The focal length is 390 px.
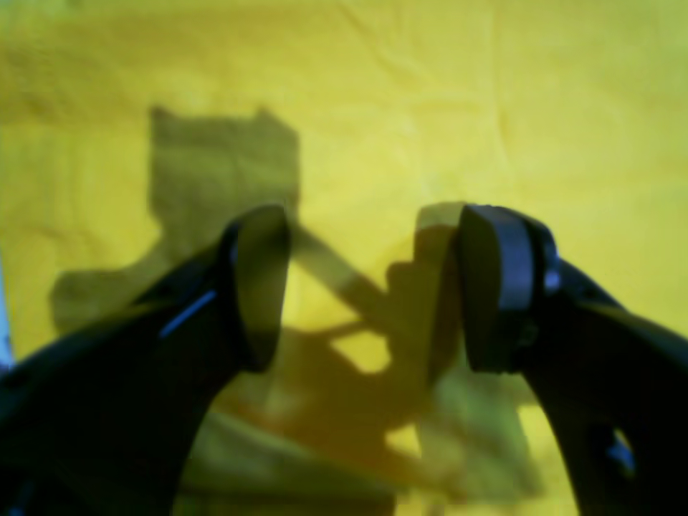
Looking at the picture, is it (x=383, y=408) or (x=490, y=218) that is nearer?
(x=490, y=218)

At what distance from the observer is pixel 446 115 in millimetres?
122

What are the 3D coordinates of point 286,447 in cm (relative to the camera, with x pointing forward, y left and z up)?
(11.7, 1.7, -5.6)

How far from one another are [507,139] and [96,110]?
0.126m

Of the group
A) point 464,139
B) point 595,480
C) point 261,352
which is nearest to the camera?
point 595,480

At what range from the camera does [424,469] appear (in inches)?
4.54

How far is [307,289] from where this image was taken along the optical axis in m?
0.120

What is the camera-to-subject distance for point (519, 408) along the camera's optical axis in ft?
0.376

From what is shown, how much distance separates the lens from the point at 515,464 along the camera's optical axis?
11.3 centimetres

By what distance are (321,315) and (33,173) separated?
0.094m

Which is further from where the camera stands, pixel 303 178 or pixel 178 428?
pixel 303 178

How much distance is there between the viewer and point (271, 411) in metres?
0.118

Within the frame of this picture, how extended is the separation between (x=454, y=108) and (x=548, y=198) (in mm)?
41

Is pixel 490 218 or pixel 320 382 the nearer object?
pixel 490 218

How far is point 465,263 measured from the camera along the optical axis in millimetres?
100

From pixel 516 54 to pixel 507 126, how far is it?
0.076 ft

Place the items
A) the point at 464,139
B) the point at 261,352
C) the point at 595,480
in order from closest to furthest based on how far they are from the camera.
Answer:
1. the point at 595,480
2. the point at 261,352
3. the point at 464,139

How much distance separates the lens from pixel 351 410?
118 millimetres

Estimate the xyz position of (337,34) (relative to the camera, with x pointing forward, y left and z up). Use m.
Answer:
(0.122, 0.002, 0.069)

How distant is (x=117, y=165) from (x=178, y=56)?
38 mm

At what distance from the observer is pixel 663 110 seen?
11.8 centimetres

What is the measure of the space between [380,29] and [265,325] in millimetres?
95

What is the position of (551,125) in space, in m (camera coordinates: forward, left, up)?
(0.120, -0.067, 0.043)
